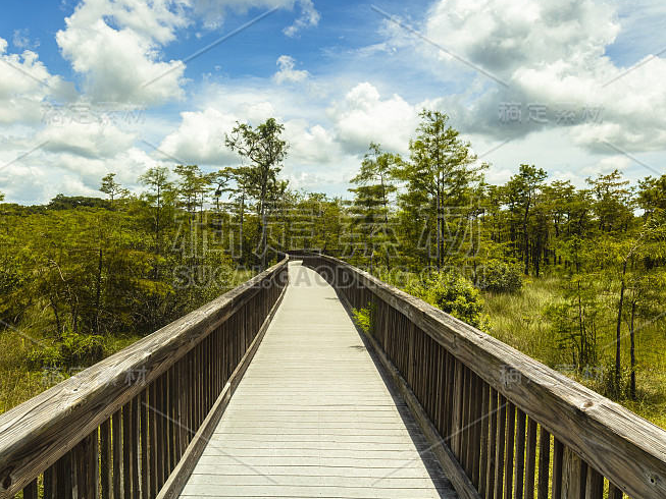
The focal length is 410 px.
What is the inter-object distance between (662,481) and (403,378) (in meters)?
3.71

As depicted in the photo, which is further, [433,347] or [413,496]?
[433,347]

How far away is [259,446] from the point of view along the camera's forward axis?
3.52 m

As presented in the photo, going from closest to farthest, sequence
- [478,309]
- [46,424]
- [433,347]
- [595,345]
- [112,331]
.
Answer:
1. [46,424]
2. [433,347]
3. [478,309]
4. [595,345]
5. [112,331]

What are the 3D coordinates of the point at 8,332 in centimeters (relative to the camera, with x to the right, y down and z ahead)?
(-815, 209, 1026)

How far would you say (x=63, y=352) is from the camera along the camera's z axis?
905 centimetres

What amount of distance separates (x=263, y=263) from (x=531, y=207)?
2614 cm

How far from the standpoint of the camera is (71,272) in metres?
9.30

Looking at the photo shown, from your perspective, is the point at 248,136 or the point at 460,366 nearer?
the point at 460,366

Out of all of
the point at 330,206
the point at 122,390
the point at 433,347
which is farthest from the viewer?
the point at 330,206

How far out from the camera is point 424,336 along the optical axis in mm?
4030

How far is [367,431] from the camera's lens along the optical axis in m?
3.87

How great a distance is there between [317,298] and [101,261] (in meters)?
6.37

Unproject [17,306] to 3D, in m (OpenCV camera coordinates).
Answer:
(-7.41, 1.33, 9.60)

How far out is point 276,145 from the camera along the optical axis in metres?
35.1

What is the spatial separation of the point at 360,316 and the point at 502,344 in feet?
16.5

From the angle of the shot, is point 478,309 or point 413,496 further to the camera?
point 478,309

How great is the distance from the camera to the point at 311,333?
8.19m

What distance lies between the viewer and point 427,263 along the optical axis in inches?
662

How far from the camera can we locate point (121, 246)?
10.3m

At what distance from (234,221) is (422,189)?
25.3 m

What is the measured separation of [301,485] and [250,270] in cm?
3021

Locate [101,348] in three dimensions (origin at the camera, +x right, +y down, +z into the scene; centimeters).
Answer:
(-569, 244, 1008)
